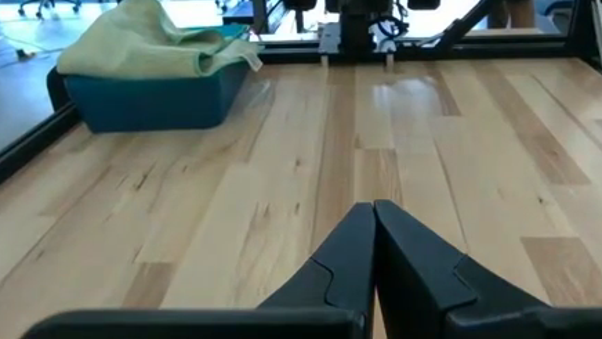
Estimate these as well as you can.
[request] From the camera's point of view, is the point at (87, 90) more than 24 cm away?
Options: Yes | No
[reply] Yes
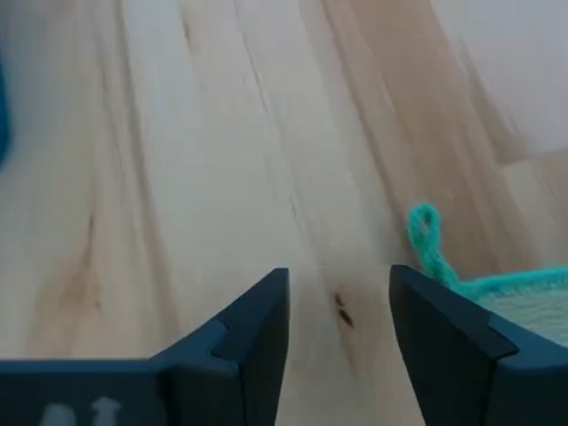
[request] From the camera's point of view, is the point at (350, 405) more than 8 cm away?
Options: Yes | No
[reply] Yes
